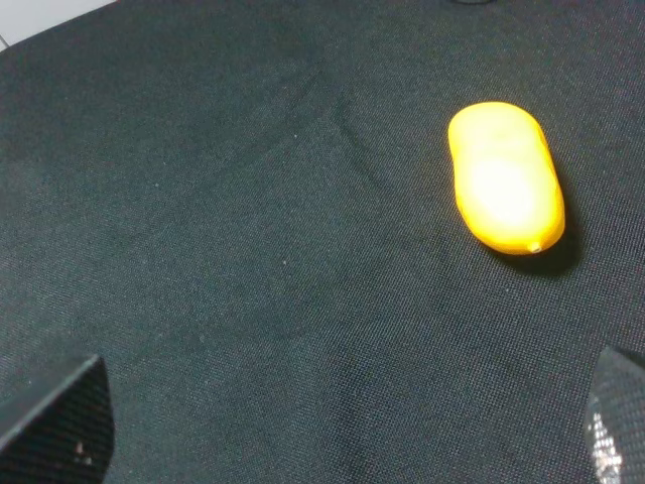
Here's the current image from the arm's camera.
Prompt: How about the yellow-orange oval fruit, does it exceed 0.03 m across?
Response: yep

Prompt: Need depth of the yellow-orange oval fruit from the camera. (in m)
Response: From where the picture was taken, the yellow-orange oval fruit is about 0.364 m away.

